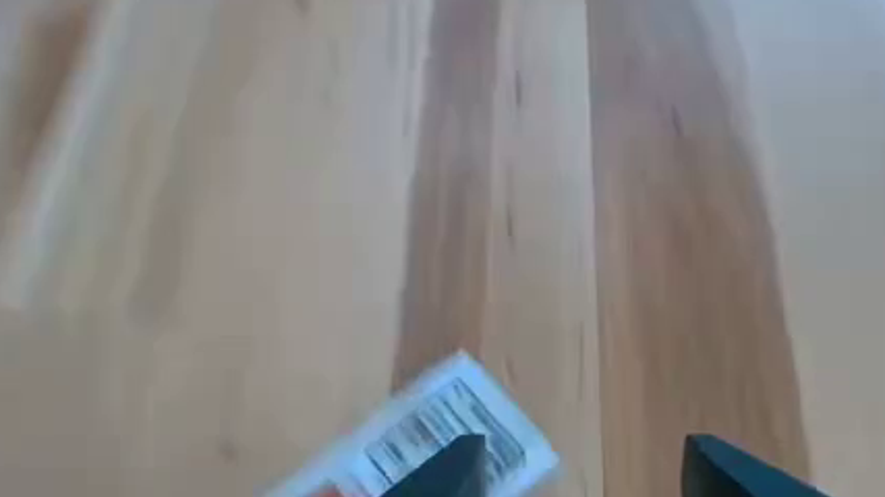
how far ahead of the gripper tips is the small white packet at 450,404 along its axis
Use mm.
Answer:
30 millimeters
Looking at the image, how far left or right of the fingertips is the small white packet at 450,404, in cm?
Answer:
2.7 centimeters left
